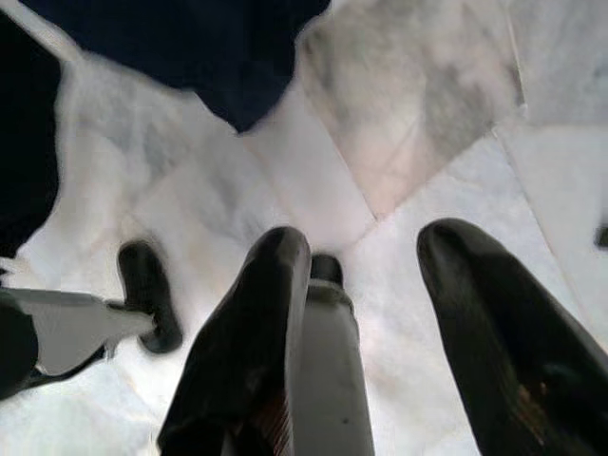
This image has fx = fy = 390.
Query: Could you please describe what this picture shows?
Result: Two dark gripper fingers reach over a pale, grey-veined marble floor, with a grey and black object between them, a similar one to the left, and dark cloth-like shapes at the upper left.
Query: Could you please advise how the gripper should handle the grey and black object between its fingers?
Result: Close slowly and grip it gently.
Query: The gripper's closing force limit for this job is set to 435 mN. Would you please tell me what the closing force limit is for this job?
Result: The closing force limit is 435 mN.
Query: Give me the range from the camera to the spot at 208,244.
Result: 643 millimetres
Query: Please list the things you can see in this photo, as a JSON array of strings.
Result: ["black gripper fingers", "marble floor", "grey and black object between the fingers", "grey and black object at the left", "dark blue cloth-like item", "black shape at the left edge"]
